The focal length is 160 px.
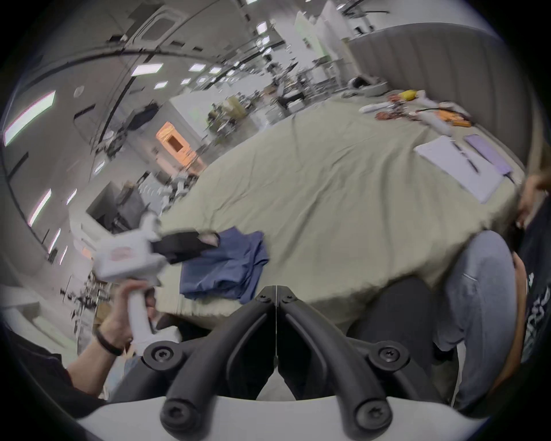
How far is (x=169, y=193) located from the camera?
117.3 centimetres

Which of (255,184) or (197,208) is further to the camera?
(197,208)

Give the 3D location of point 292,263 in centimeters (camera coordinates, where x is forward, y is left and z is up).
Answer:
(28.9, -3.0, -7.8)

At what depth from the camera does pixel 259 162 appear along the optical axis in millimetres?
664

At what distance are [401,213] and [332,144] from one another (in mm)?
339

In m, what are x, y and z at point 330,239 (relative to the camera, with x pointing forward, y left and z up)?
(0.280, -0.097, -0.034)

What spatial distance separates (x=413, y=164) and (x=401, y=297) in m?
0.285

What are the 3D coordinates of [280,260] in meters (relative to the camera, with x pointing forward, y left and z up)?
(0.307, -0.009, -0.076)

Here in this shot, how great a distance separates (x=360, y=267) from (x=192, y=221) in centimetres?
65.3

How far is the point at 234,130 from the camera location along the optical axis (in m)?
5.433

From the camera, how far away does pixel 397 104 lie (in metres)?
0.416

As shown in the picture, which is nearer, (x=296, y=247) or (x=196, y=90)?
(x=296, y=247)

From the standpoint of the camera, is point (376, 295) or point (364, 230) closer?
point (376, 295)

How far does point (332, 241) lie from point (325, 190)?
14.1 centimetres

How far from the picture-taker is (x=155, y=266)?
196 mm

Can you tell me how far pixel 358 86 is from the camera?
633 mm

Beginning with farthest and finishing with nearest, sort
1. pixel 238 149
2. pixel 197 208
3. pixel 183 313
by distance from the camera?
pixel 238 149
pixel 197 208
pixel 183 313

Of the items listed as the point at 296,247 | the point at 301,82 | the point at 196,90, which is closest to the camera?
the point at 296,247

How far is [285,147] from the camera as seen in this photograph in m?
0.629

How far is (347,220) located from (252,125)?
4.879 metres

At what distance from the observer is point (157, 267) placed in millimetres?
201

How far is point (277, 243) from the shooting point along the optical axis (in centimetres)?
33.7

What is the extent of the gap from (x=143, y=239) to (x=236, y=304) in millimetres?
209
